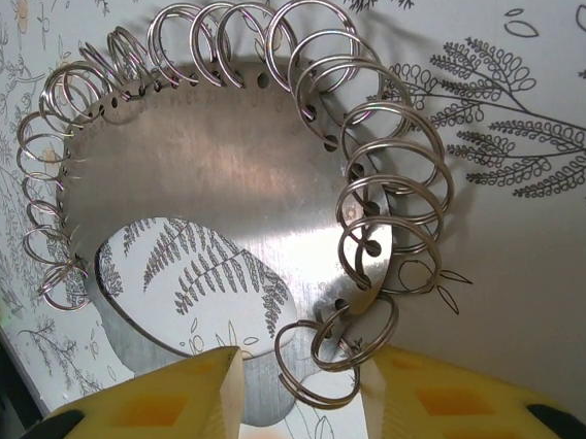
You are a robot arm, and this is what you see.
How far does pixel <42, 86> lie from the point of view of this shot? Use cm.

20.1 centimetres.

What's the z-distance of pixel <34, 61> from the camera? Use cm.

20.3 centimetres.

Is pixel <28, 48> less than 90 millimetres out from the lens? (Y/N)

N.

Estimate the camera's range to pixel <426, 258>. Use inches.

3.5 inches.

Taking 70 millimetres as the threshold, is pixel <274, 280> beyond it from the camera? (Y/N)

Y.

